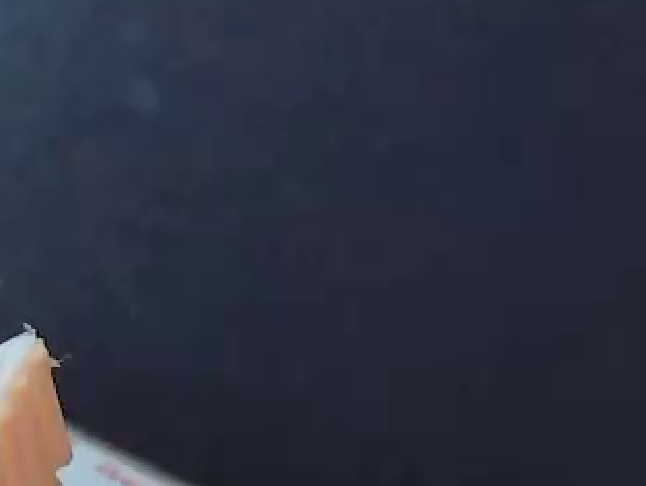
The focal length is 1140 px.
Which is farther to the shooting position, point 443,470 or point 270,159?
point 270,159

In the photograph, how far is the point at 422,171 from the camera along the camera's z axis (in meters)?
0.42

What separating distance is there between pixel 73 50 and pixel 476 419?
0.23m

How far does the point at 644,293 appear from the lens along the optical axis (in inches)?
15.21

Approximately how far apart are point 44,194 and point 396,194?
0.14 m

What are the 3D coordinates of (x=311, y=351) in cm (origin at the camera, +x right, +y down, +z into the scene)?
(-0.4, 3.9, 40.5)

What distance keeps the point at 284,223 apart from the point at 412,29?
9.2cm

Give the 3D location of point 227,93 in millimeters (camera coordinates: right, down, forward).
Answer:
(-39, -59, 446)

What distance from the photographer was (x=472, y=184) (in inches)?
16.25

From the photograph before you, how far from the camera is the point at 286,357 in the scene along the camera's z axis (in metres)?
0.41

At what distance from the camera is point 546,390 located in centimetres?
38.3

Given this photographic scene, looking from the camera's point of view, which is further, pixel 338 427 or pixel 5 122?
pixel 5 122

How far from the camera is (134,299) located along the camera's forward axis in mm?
426

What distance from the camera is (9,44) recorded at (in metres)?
0.48

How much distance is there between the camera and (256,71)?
447 mm

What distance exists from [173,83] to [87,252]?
77 millimetres

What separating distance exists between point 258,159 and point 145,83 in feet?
0.21

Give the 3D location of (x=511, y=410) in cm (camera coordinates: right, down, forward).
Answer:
(6.4, 5.8, 38.3)

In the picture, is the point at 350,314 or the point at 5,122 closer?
the point at 350,314

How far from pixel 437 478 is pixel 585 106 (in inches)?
5.84

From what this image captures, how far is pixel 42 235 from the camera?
0.44 meters
